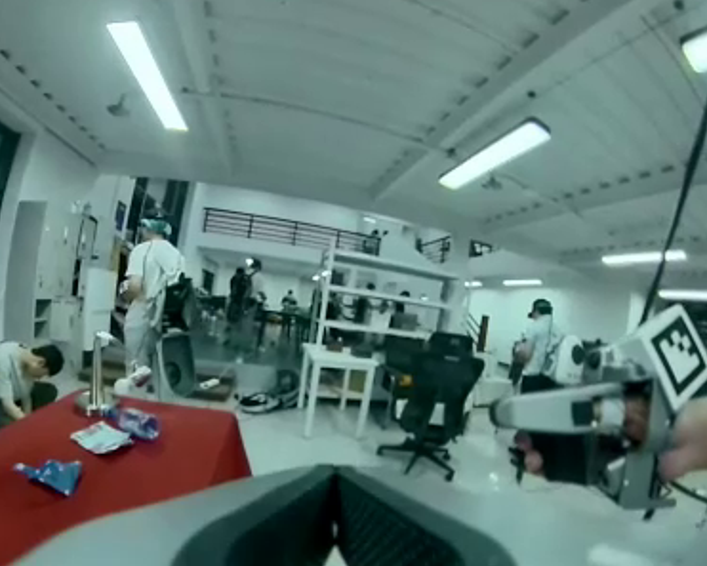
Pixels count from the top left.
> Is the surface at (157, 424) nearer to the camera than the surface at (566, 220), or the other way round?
the surface at (157, 424)
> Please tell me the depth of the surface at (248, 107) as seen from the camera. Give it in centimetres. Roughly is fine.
approximately 239 centimeters
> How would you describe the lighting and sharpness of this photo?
The room is lit by bright ceiling lights, and the picture is somewhat soft with a greenish tint.
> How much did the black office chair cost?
The photo can't tell us what the chair cost.
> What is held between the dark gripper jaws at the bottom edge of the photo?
Nothing visible
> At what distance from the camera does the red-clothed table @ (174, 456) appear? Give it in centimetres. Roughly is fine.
approximately 54 centimeters
